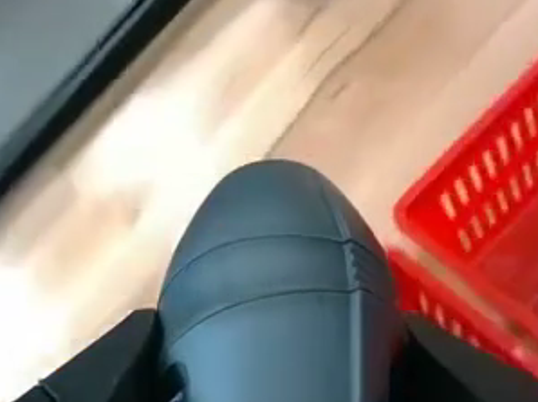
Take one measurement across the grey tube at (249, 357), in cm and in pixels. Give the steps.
Physical size ≈ 3.4 cm
Endpoints: (159, 357), (394, 357)
Size in pixels = 394 − 159 = 235 px
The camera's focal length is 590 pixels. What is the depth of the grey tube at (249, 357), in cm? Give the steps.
Depth = focal length × physical size / size in pixels = 590 × 3.4 / 235 = 8.5 cm
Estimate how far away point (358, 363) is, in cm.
7.6
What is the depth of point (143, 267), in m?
0.311
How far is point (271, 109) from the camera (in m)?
0.317
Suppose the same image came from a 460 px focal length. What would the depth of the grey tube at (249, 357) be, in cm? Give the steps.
Depth = focal length × physical size / size in pixels = 460 × 3.4 / 235 = 6.7 cm
